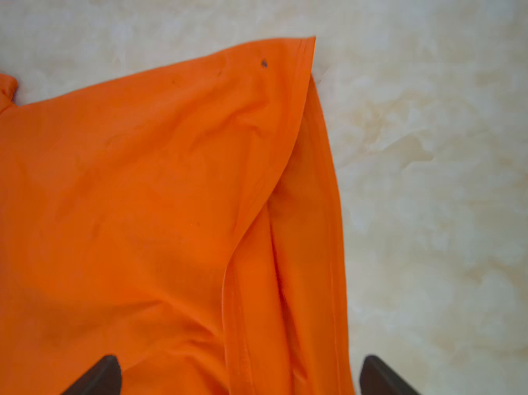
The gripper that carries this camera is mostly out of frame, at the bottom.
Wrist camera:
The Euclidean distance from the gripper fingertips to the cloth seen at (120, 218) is 22.2 cm.
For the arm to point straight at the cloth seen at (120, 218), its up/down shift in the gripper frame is 2.7 cm down.
